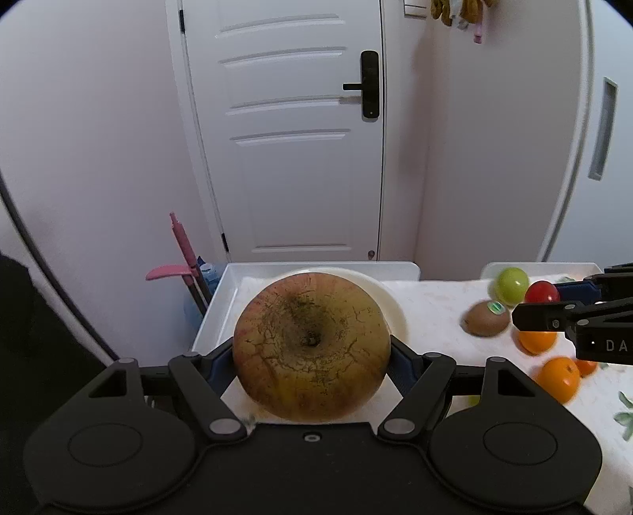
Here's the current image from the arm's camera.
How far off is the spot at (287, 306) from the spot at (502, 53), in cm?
73.4 cm
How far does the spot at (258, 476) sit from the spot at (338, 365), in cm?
6.6 cm
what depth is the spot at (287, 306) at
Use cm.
12.0 cm
